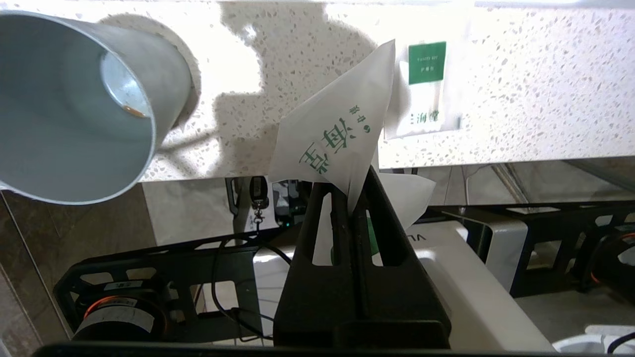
Say the depth of the surface at 188,152. I need it in inches. Tell me briefly.
The depth is 10.0 in.
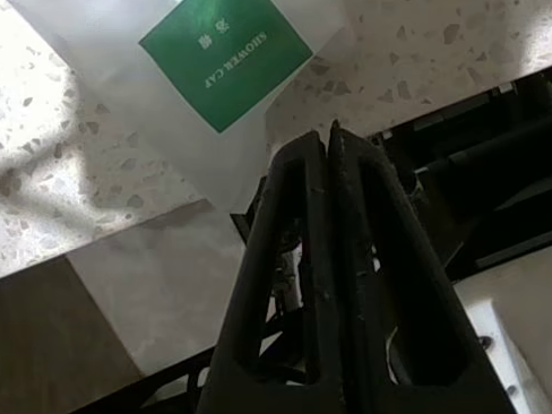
Say the depth of the surface at 114,127. I need it in inches. Tell me briefly.
The depth is 7.8 in.
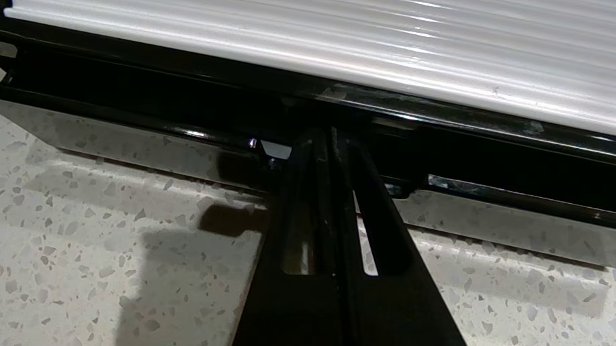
Say the depth of the surface at 604,283. I need it in inches. Tell me briefly.
The depth is 6.5 in.
